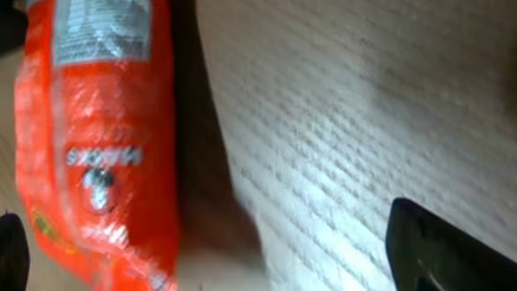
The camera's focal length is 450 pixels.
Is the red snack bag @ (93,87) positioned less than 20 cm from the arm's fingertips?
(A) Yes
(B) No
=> (A) Yes
